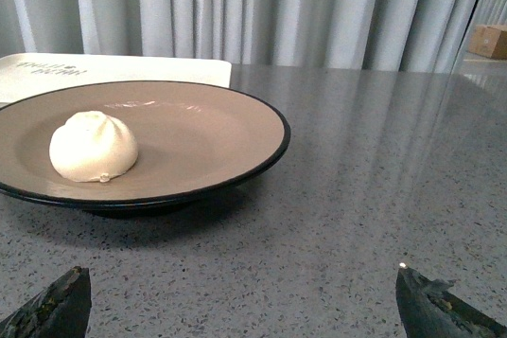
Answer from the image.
[request] Which direction, right or left, would a camera pan that heads away from the bun? Return JSON.
[reply] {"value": "right"}
[request] To set a cup down right next to the bun, which side of the image should it go on, right or left? Return JSON.
[reply] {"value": "left"}
